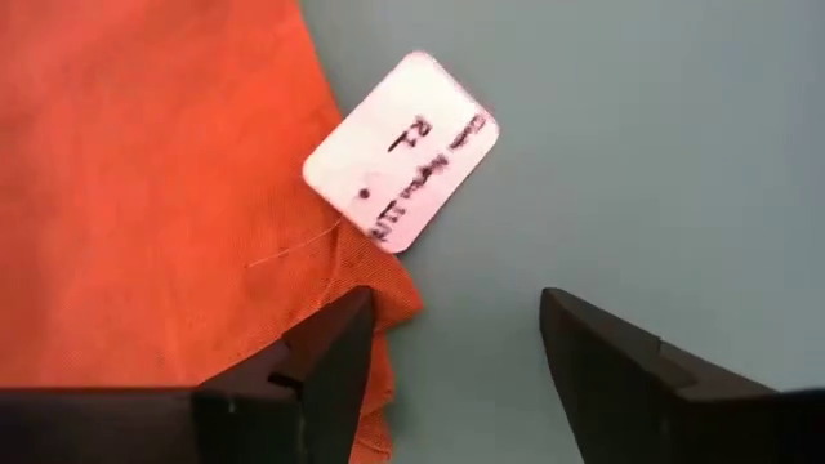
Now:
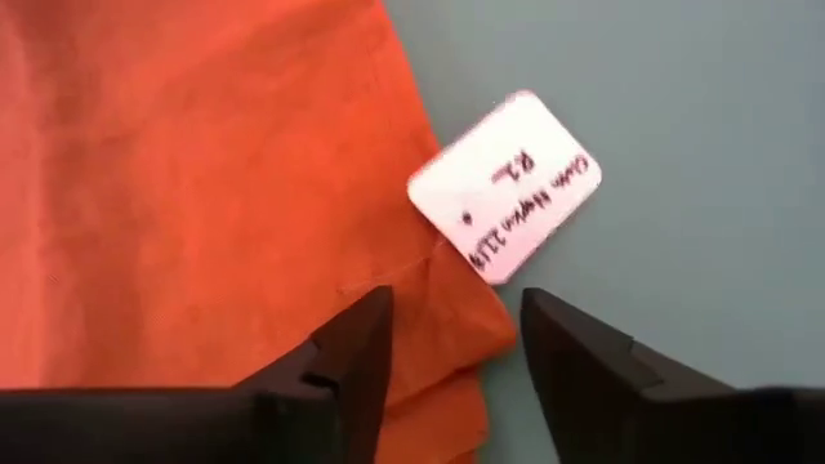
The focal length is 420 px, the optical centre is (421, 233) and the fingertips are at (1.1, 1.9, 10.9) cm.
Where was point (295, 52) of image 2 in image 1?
[197, 23]
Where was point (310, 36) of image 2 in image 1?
[210, 6]
